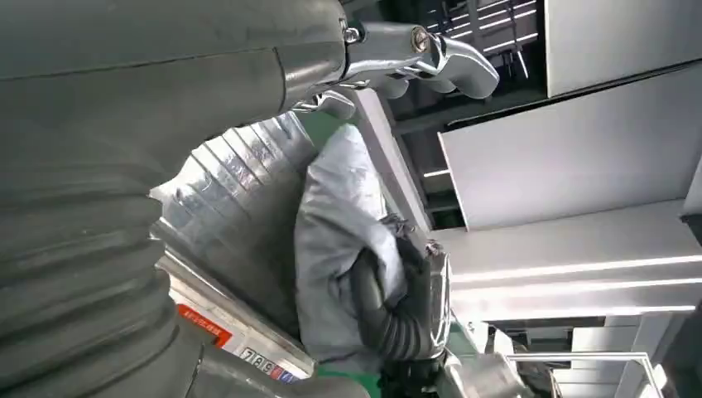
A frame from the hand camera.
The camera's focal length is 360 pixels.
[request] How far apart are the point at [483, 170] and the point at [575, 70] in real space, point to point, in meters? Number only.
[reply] 0.831
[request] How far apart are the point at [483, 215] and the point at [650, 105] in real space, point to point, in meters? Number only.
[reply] 1.226
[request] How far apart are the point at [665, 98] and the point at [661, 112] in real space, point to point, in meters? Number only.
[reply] 0.085
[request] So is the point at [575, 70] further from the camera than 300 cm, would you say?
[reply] No
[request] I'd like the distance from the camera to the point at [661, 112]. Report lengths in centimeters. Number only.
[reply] 207.4
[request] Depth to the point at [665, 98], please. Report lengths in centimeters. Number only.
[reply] 202.9
